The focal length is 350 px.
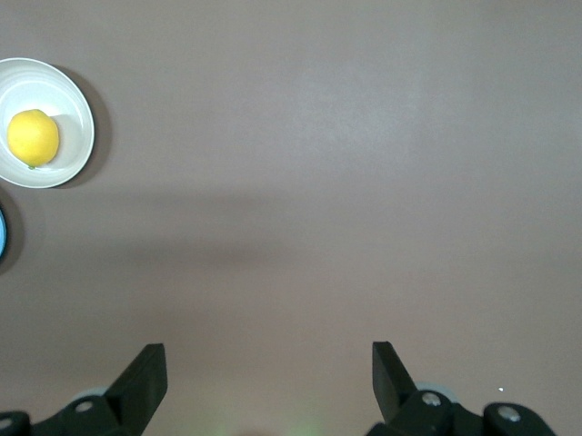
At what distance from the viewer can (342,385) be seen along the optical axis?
66.0cm

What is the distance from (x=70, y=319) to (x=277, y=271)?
38.4 cm

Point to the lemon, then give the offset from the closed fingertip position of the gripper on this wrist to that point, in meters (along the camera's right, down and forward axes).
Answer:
(34,137), offset (-0.368, -0.180, 0.345)

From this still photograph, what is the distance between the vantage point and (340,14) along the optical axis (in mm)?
544

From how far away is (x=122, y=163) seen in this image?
0.58 metres

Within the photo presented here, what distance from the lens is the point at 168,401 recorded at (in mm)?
659

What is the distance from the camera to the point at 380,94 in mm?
567

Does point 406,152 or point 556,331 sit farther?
point 556,331

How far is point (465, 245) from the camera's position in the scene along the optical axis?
0.61 metres

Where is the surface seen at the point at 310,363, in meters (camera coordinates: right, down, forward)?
(0.032, 0.268, 0.651)

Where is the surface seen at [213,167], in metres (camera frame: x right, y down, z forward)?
(-0.133, -0.086, 0.583)

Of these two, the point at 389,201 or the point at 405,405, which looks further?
the point at 389,201

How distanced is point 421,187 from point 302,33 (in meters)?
0.32

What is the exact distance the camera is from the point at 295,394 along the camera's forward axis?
2.171ft

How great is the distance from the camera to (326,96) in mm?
566

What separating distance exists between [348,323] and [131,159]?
472mm

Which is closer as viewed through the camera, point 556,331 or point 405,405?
point 405,405

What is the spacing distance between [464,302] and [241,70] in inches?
21.91
